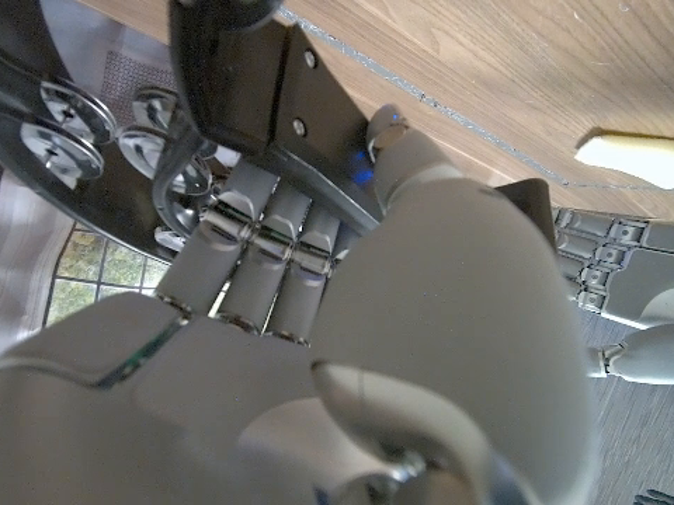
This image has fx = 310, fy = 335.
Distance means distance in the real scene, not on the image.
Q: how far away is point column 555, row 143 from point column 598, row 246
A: 203 mm.
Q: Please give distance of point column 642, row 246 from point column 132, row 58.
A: 664 mm.
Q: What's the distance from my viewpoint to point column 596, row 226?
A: 317 mm.
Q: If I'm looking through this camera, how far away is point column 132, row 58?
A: 465 mm.
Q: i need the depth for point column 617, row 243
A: 306 mm.
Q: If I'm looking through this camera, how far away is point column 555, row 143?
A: 456 mm.
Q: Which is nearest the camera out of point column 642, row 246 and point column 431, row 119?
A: Point column 642, row 246.
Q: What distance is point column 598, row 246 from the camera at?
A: 311 mm.
